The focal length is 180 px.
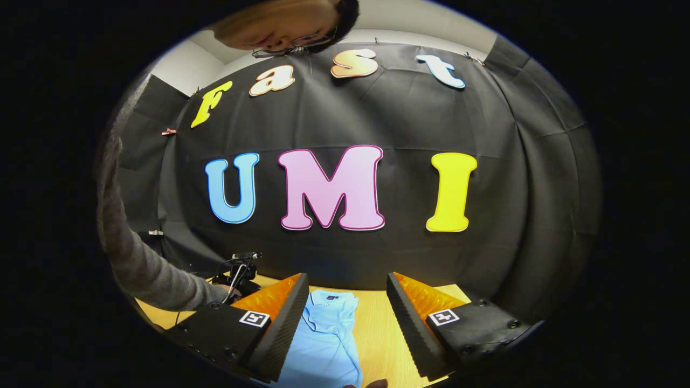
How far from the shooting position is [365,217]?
0.55 metres

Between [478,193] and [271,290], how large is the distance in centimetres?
65.3

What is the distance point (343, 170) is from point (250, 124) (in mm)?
463

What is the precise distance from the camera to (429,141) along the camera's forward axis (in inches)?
19.46

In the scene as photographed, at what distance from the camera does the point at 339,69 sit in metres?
0.53

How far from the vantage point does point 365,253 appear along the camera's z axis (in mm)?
566

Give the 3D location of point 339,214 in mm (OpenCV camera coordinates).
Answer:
(-20, 59, 553)

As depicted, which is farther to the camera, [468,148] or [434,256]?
[434,256]

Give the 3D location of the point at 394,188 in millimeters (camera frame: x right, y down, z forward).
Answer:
(156, -37, 528)

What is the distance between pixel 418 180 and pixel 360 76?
515 mm

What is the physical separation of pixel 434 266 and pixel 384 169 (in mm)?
452

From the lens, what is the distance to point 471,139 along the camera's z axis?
46.2cm

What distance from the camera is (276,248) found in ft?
2.01

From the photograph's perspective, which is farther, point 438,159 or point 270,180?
point 270,180

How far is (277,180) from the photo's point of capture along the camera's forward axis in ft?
1.87

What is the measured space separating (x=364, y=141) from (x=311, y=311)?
0.67 metres

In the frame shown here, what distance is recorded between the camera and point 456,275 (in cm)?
53.5

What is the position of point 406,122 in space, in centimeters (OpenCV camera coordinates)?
(20.5, -29.1, 50.3)

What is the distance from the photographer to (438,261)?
0.54 meters

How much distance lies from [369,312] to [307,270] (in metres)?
0.31
